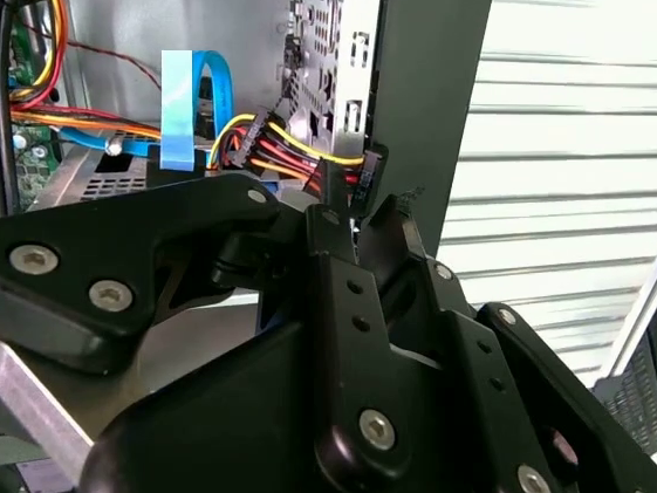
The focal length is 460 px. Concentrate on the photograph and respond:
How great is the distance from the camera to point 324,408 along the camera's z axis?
0.220 feet

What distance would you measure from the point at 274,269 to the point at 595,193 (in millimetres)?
409

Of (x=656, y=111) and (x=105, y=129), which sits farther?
(x=656, y=111)

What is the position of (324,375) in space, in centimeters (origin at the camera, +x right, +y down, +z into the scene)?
(-0.1, 2.0, 7.2)

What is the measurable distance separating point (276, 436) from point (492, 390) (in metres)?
0.041

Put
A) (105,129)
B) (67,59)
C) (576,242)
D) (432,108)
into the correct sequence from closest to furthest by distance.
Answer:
1. (432,108)
2. (105,129)
3. (67,59)
4. (576,242)

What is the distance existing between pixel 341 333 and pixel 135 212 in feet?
0.143

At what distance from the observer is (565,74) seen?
352 millimetres

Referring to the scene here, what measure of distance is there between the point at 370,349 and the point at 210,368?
27mm

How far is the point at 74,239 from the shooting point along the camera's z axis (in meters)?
0.073

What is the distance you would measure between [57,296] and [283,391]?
0.035m

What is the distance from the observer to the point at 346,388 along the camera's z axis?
0.069 m

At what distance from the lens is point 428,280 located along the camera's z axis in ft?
0.387

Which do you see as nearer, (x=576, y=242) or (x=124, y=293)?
(x=124, y=293)

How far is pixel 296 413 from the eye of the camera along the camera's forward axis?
0.227 ft

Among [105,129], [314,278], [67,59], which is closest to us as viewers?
[314,278]

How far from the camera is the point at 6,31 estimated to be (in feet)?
0.650

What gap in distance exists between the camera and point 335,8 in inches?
7.43

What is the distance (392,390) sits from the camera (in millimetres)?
74

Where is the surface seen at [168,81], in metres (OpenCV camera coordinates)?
(-0.041, -0.043, 0.117)

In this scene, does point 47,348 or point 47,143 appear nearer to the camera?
point 47,348

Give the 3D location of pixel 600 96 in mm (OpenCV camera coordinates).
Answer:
(218, -121, 369)

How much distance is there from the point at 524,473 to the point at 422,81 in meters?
0.125
